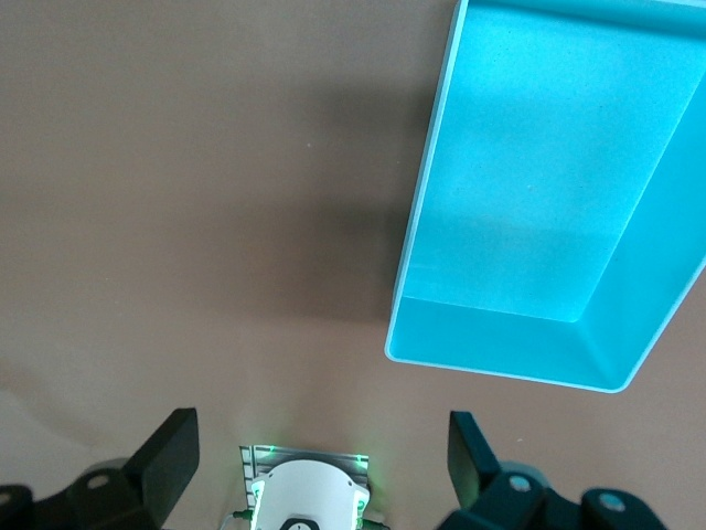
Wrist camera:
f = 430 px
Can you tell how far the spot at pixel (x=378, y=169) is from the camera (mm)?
423mm from the camera.
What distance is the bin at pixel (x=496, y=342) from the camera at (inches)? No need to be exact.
Estimated at 18in.
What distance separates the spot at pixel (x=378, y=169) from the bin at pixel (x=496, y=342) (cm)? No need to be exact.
Straight line: 22cm.
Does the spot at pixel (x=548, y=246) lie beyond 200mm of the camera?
Yep.
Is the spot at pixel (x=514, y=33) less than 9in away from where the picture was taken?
Nope.
